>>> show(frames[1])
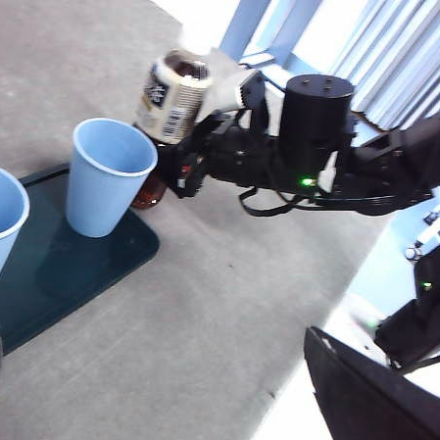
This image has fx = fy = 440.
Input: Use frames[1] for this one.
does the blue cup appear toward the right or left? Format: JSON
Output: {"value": "left"}
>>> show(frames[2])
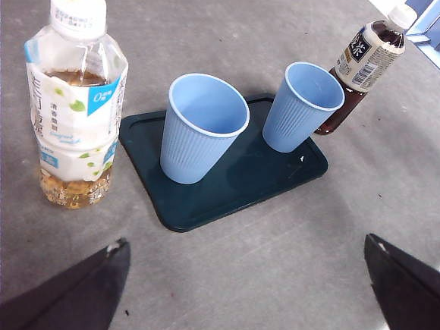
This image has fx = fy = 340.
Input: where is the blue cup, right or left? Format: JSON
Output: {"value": "right"}
